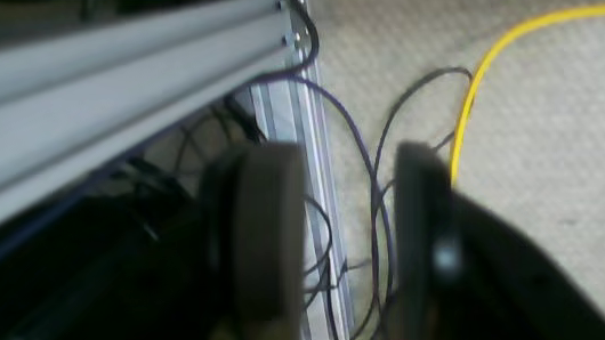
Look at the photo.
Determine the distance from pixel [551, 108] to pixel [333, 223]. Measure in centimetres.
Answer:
26.5 cm
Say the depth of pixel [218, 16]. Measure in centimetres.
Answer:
45.8 cm
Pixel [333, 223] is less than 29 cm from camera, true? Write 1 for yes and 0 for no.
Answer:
0
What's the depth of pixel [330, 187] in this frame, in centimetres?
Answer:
70.1 cm
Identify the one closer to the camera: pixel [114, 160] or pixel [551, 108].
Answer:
pixel [114, 160]
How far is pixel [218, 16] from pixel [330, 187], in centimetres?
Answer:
28.9 cm
